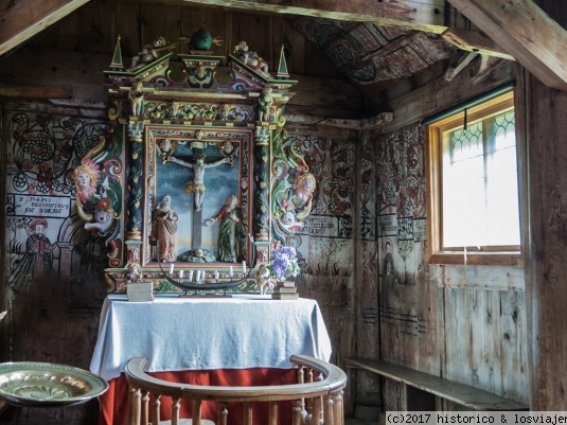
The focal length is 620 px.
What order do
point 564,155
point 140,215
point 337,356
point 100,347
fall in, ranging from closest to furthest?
point 564,155 → point 100,347 → point 140,215 → point 337,356

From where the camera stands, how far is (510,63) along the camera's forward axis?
4282mm

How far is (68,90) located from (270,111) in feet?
5.81

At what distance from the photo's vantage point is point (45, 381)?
2.80m

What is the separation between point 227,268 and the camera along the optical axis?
513cm

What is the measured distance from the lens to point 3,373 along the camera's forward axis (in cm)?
271

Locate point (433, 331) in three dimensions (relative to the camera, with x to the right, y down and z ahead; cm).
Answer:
(125, 99, 514)

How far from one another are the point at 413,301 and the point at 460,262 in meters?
0.81

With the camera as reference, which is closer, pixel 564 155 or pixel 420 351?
pixel 564 155

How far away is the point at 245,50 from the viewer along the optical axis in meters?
5.25

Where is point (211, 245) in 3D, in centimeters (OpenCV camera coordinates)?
(-61, 28, 528)

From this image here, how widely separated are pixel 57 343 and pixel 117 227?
4.08ft

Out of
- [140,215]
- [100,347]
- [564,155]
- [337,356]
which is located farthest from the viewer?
[337,356]

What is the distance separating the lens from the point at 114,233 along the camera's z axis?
507cm

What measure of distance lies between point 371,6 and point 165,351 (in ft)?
8.66

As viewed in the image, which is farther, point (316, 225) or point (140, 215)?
point (316, 225)

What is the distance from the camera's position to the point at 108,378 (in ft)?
13.8

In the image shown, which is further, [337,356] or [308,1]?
[337,356]

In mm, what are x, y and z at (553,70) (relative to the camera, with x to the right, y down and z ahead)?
(1261, -662, 2877)

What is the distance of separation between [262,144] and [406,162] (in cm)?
134

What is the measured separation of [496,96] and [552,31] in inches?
61.2

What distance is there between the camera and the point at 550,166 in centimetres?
292

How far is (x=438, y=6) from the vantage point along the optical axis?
3.44 m
